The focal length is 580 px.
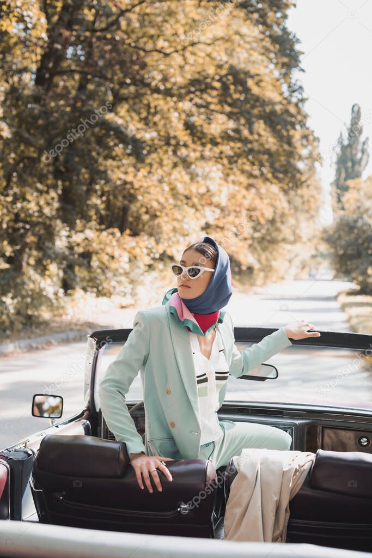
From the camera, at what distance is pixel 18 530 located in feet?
4.58

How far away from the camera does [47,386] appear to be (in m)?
9.59

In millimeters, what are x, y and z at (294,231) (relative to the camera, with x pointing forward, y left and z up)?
(39062, -7311, 3162)

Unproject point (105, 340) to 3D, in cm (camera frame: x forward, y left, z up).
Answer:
(315, 44, -33)

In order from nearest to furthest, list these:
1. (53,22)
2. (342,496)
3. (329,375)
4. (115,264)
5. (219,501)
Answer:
(342,496)
(219,501)
(329,375)
(53,22)
(115,264)

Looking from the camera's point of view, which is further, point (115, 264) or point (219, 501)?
point (115, 264)

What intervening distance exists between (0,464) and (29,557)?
0.94 meters

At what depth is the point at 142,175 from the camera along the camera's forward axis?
16828 millimetres

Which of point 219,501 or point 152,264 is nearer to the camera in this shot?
point 219,501

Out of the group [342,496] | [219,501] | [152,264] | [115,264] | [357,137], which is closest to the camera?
[342,496]

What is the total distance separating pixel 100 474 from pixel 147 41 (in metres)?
16.4

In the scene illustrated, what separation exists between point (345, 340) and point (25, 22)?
13365 mm

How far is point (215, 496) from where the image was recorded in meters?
1.81

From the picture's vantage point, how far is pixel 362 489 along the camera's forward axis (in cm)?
173

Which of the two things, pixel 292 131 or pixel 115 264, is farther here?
pixel 115 264

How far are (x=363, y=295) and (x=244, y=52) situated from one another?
1359 cm

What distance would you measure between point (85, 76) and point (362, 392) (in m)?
10.6

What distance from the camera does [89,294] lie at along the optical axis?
1819 cm

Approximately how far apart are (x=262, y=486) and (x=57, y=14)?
14770 millimetres

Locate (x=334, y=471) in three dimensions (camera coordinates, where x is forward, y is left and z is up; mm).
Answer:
(1734, -441, -572)

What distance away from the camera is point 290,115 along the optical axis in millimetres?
15289

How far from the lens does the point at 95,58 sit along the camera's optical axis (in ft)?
50.3

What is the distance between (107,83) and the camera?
15133mm
